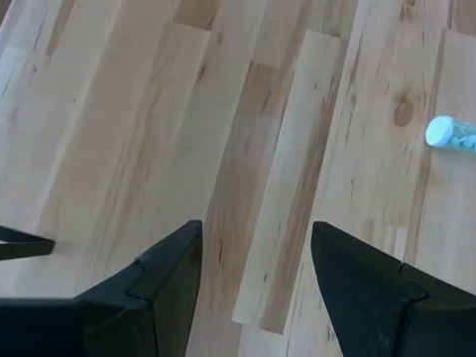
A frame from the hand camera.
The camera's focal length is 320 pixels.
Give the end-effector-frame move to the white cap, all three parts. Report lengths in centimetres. 17.2 to the right, 0.3 up, 18.5 forward
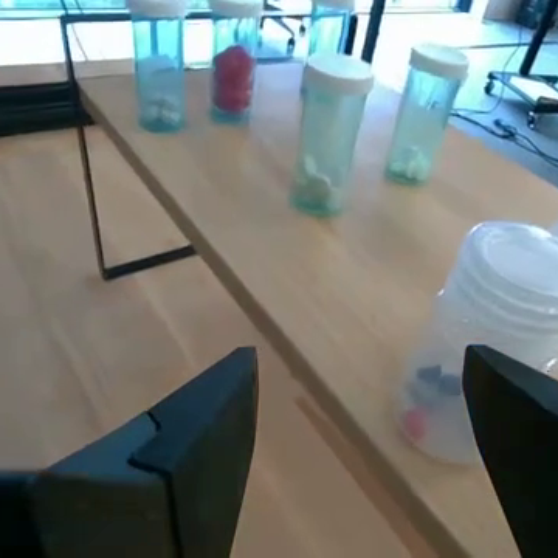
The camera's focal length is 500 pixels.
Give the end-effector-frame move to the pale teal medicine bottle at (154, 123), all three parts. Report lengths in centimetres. 9.5 to the left, 4.1 up, 16.5 forward
